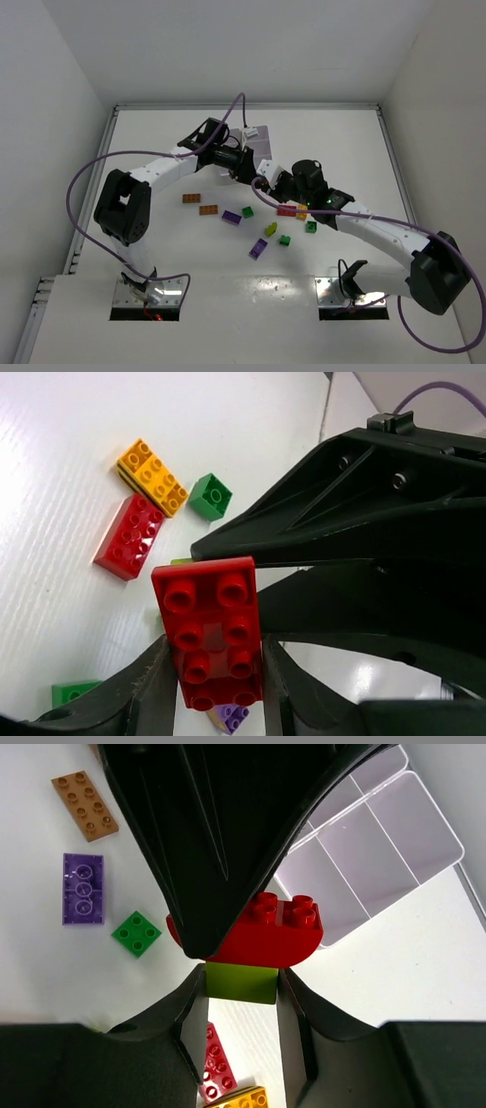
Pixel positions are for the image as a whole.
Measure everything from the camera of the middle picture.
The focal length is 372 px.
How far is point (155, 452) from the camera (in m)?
0.337
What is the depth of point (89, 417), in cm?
29.6
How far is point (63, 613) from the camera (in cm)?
26.9
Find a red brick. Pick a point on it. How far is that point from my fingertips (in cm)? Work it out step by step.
Where the fingertips would meet: at (220, 644), depth: about 14.9 cm
Red brick: at (210, 603), depth: about 12.2 cm
Forward = object depth - fingertip depth = 12.2 - 14.9 = -2.7 cm
Right of the fingertips: about -0.2 cm
Down from the fingertips: about -1.7 cm
Distance = sqrt(forward^2 + right^2 + down^2) = sqrt((-2.7)^2 + (-0.2)^2 + (-1.7)^2) = 3.2 cm
